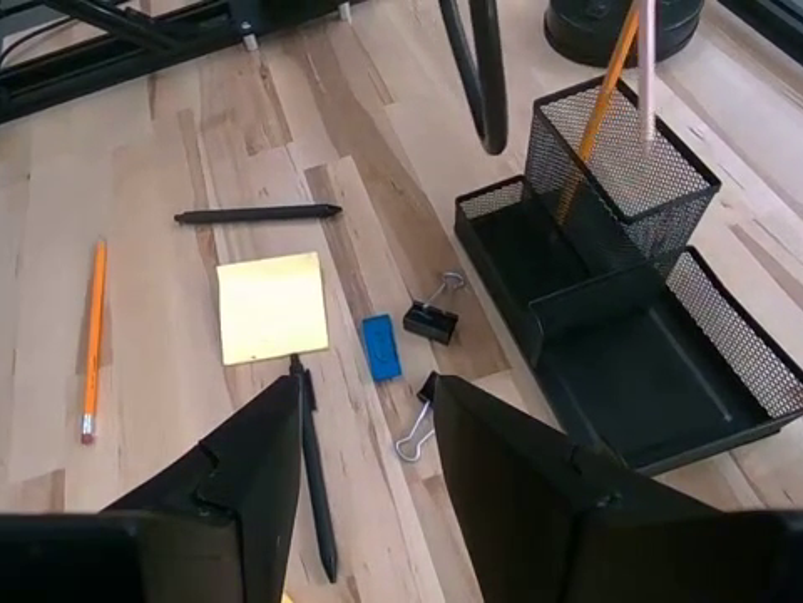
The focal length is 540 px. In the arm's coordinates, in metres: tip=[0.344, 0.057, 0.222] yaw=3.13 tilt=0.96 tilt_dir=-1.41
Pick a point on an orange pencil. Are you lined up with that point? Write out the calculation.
Orange pencil: pixel (609, 84)
Spot straight below the gripper: (443, 563)
Error right in the image ≈ 0.127 m
Error up in the image ≈ 0.232 m
Image right, in the arm's axes = (cos(yaw), sin(yaw)) = (cos(3.13), sin(3.13)) = (-1.000, 0.012)
Image up, in the arm's axes = (-sin(yaw), cos(yaw)) = (-0.012, -1.000)
Move = error right × image right + error up × image up = 0.127 × (-1.000, 0.012) + 0.232 × (-0.012, -1.000) = (-0.130, -0.230) m
Goal = tip + move = (0.344, 0.057) + (-0.130, -0.230) = (0.214, -0.173) m
Length of the move = √((-0.130)² + (-0.230)²) = 0.264 m
Lined up (within 0.02 m)? 0.264 ≥ 0.02, so no
